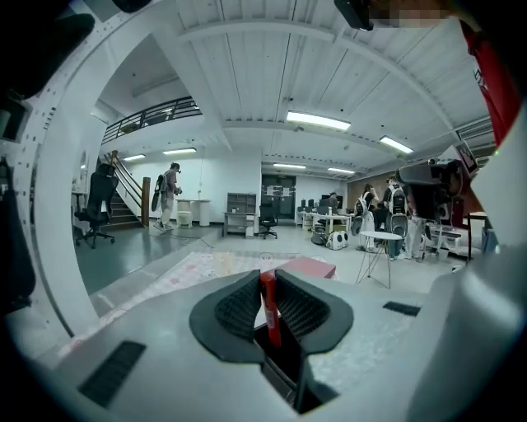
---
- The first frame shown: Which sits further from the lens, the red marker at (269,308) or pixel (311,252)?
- pixel (311,252)
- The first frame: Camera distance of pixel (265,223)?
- 3.90 m
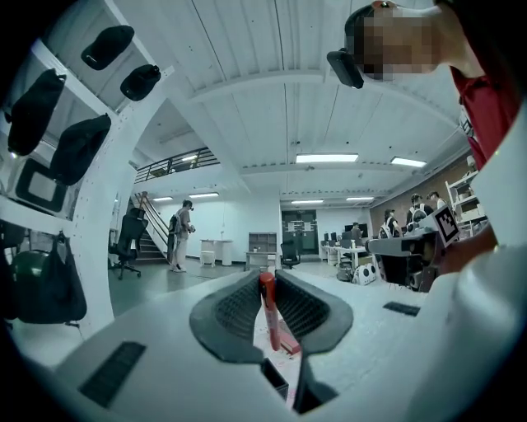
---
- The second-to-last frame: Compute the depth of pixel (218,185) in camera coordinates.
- 3.80 m
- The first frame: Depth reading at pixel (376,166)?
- 4.25 m
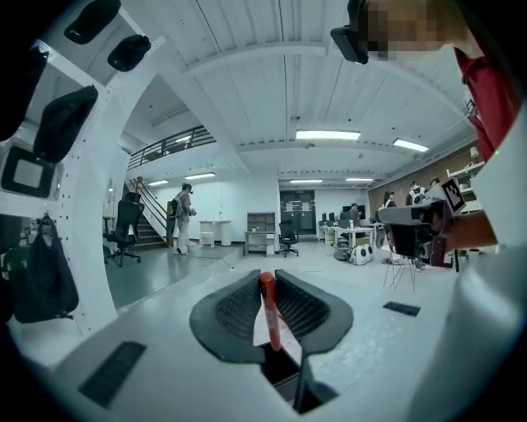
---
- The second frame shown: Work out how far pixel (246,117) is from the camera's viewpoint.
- 1.79 m
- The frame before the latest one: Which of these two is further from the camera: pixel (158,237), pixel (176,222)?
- pixel (158,237)
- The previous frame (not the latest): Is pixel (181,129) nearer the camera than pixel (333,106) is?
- nope
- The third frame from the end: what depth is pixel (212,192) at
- 3.78 m
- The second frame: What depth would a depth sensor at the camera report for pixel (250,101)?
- 1.49 m
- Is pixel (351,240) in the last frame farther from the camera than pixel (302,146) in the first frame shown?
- nope
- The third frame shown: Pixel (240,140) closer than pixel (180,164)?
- yep
